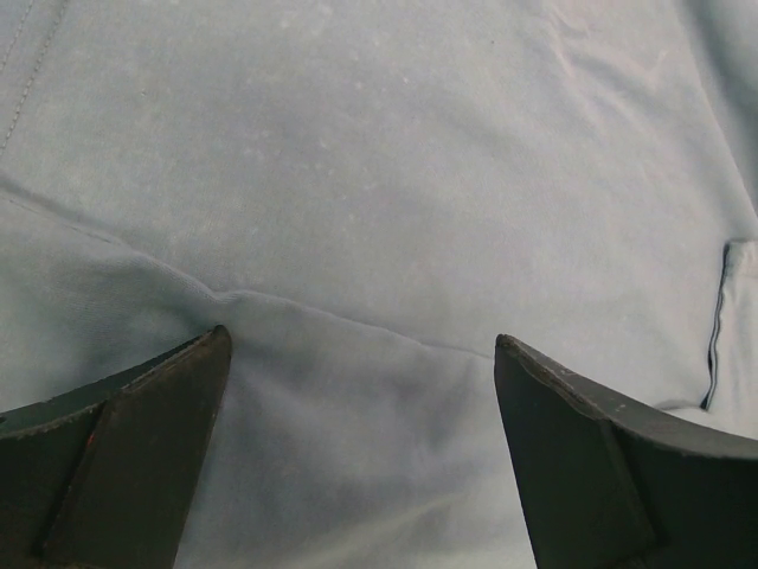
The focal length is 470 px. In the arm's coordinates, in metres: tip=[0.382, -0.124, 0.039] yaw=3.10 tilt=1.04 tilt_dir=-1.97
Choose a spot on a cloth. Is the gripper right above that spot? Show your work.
Cloth: at (372, 186)
Where the gripper would land: (326, 338)
Offset right in the image ~ 0.016 m
Offset up in the image ~ 0.058 m
Image right, in the arm's axes = (cos(yaw), sin(yaw)) = (cos(3.10), sin(3.10)) = (-0.999, 0.042)
Image up, in the arm's axes = (-sin(yaw), cos(yaw)) = (-0.042, -0.999)
Move = offset right * image right + offset up * image up = 0.016 * (-0.999, 0.042) + 0.058 * (-0.042, -0.999) = (-0.018, -0.057) m
Target = tip + move = (0.382, -0.124) + (-0.018, -0.057) = (0.364, -0.181) m
Length of the move = sqrt((-0.018)**2 + (-0.057)**2) = 0.060 m
Lined up (within 0.02 m)? 0.060 >= 0.02, so no
